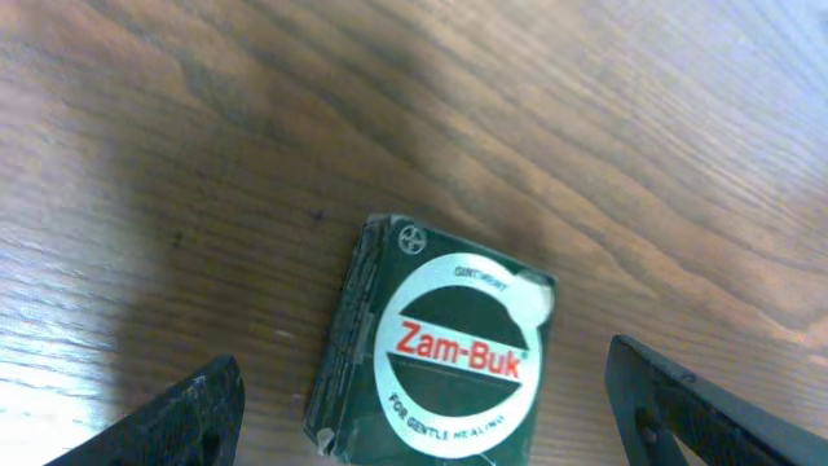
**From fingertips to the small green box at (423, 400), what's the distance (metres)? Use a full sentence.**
The distance from the fingertips to the small green box at (423, 400) is 0.017 metres.

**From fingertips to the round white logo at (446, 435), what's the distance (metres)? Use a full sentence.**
The distance from the fingertips to the round white logo at (446, 435) is 0.027 metres.

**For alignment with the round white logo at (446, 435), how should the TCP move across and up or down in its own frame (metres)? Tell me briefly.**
The gripper should go 0.010 metres right and 0.024 metres down.

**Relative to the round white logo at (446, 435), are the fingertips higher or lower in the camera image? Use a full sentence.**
In the camera image, the fingertips appear higher than the round white logo at (446, 435).

